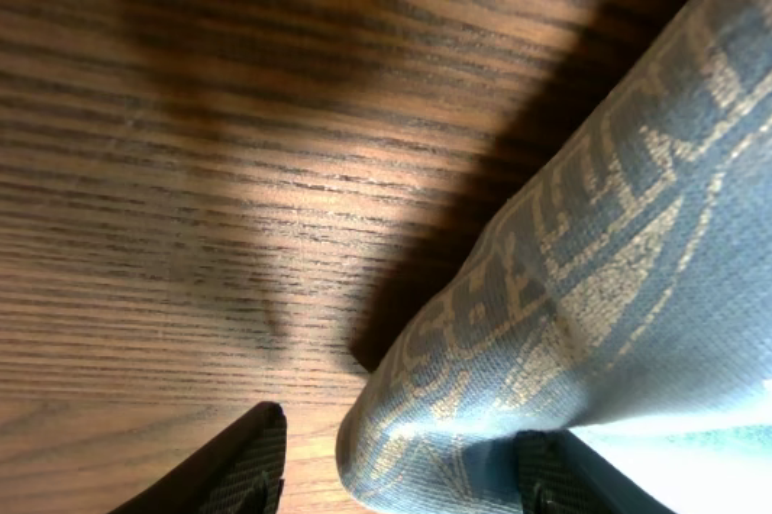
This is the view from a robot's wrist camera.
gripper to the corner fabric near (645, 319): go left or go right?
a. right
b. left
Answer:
a.
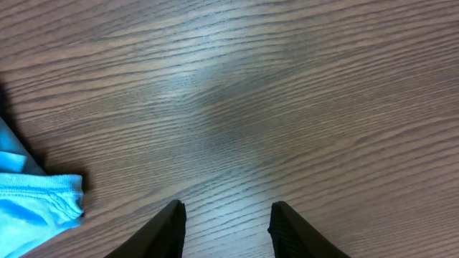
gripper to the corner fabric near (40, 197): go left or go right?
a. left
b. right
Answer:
a.
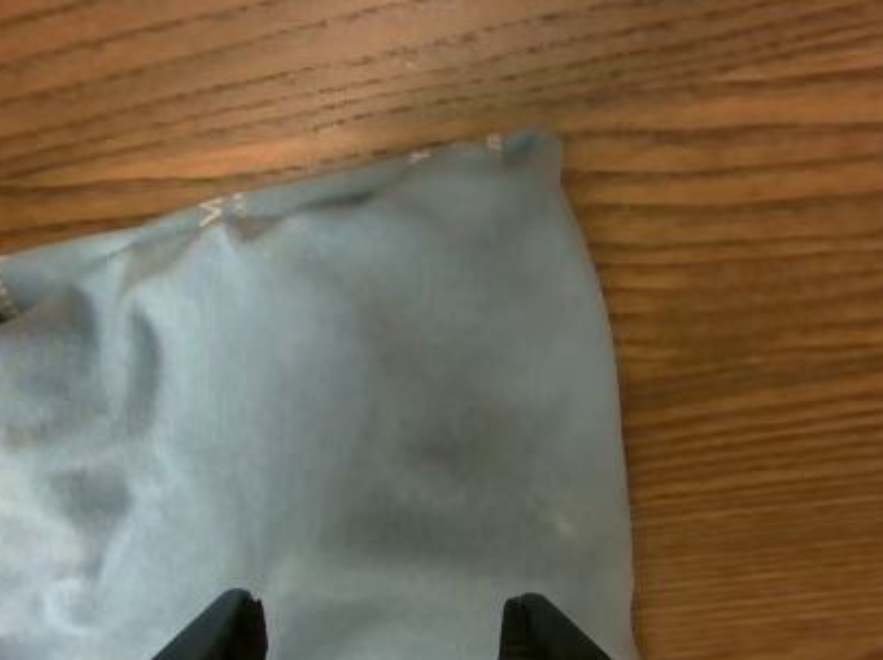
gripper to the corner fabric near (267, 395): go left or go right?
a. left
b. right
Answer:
a.
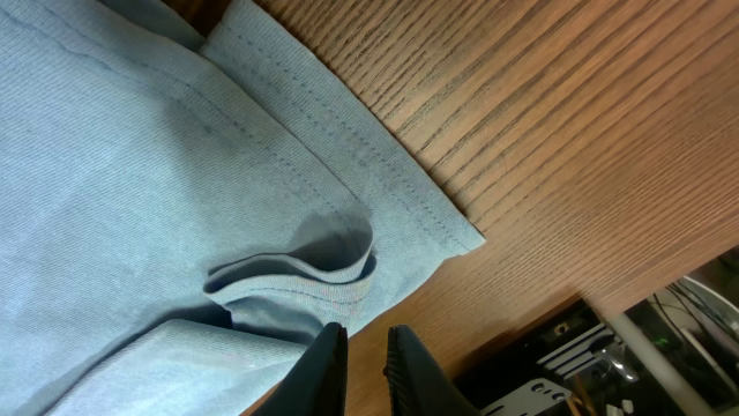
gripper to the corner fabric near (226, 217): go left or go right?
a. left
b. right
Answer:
a.
